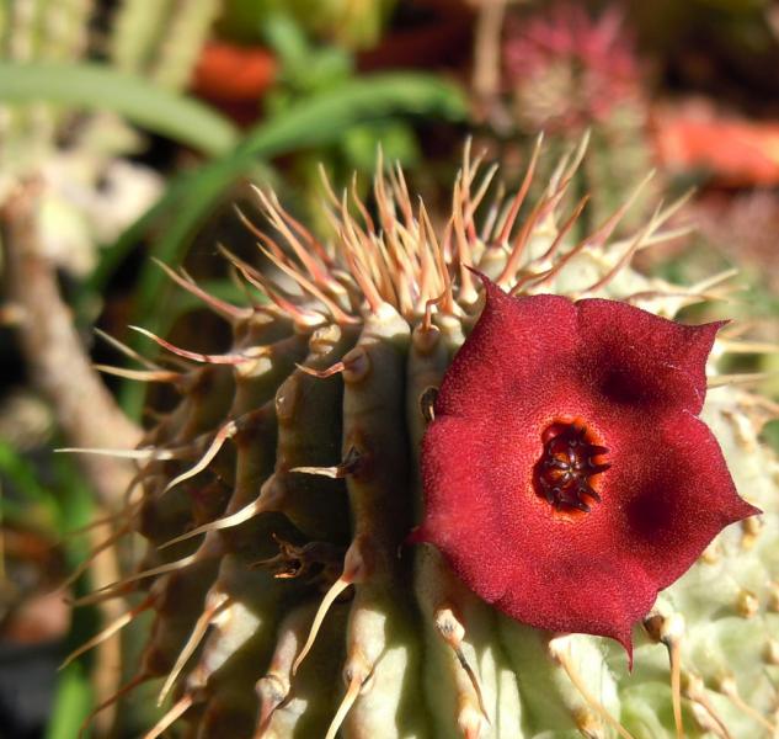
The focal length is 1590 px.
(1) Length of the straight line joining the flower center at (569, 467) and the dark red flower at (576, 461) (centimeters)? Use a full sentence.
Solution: The Euclidean distance from the flower center at (569, 467) to the dark red flower at (576, 461) measures 0.1 centimeters.
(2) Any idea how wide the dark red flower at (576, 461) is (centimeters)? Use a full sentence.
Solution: To grasp the dark red flower at (576, 461), the gripper must open about 3.1 centimeters.
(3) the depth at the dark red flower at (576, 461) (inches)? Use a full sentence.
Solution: From where the picture was taken, the dark red flower at (576, 461) is about 5.9 inches away.
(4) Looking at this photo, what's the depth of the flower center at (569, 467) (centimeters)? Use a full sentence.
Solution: Looking through the camera, the flower center at (569, 467) is about 15.0 centimeters away.
